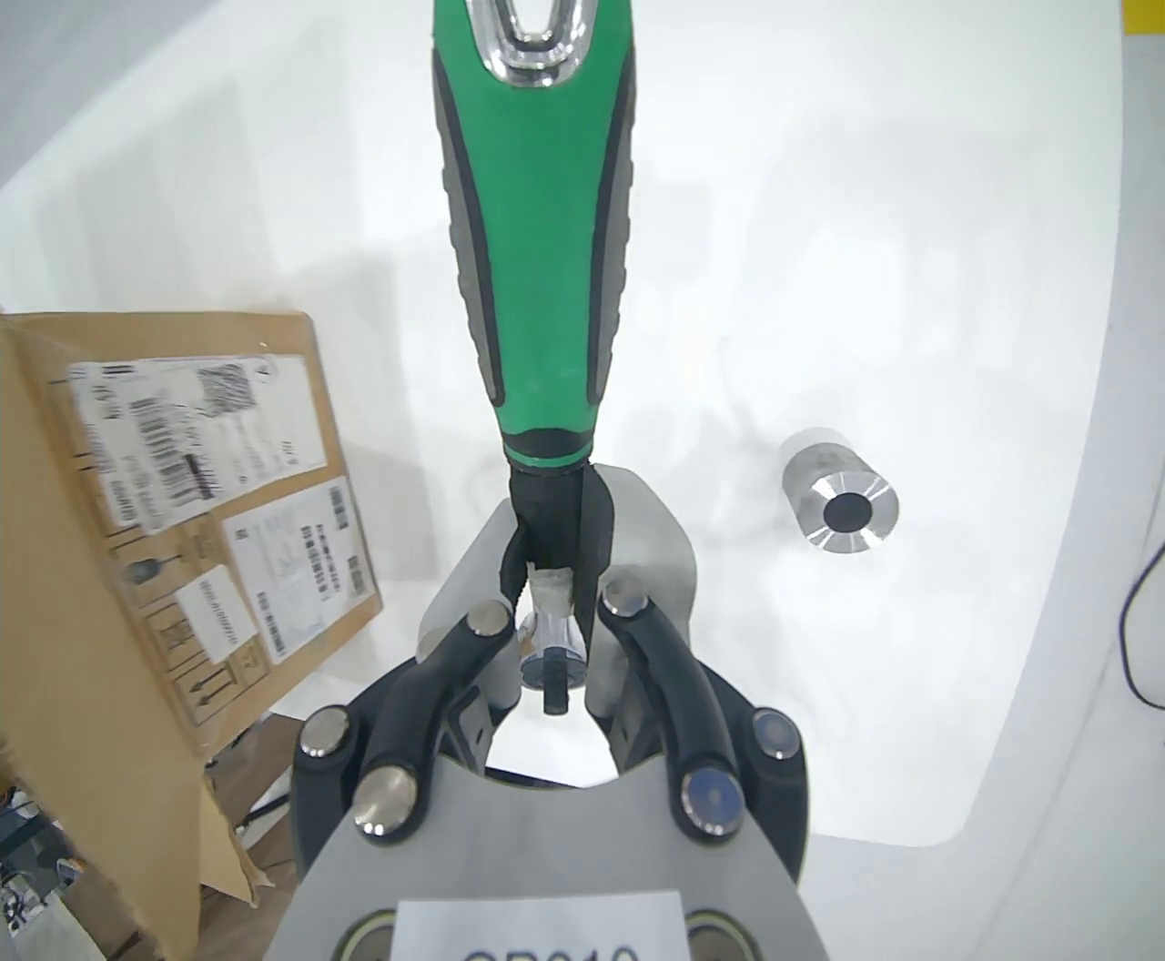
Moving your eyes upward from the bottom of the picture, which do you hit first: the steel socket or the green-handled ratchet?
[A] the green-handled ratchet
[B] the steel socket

B

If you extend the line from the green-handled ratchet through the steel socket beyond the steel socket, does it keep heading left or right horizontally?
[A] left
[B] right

B

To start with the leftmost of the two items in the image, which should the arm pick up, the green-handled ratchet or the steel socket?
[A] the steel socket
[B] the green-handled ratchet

B

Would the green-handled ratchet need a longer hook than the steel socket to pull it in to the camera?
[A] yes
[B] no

B

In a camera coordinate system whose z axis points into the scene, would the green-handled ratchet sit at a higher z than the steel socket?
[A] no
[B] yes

A

